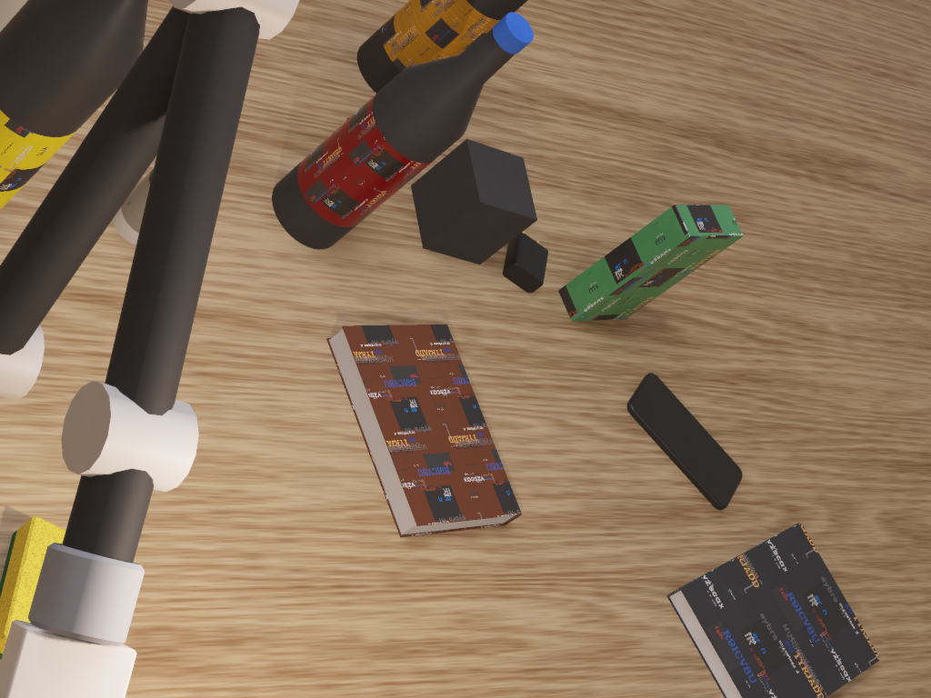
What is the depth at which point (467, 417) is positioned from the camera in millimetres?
1888

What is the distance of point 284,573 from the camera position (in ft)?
5.536

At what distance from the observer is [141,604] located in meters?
1.579

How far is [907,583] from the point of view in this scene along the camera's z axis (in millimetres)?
2266

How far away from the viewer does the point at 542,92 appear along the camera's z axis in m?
2.265

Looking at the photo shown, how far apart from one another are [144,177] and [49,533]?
1.157 feet

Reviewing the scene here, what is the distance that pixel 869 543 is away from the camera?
225.5 cm

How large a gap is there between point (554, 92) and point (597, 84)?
8.5 centimetres

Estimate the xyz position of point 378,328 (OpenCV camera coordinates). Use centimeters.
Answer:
(-7.7, -1.8, 186.8)

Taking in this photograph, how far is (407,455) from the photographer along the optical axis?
181.3 cm

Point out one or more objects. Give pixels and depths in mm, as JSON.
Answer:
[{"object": "box", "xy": [650, 262], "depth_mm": 2028}, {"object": "phone", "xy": [685, 441], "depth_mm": 2113}]

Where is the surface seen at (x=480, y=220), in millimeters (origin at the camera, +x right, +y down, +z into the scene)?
(14, -121, 1976)

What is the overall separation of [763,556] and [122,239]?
0.734 meters

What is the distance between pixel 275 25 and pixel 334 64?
0.835 metres

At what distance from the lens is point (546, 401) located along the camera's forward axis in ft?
6.606

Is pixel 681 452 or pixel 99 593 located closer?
pixel 99 593

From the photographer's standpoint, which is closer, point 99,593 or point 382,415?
point 99,593

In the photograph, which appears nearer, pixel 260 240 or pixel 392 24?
pixel 260 240
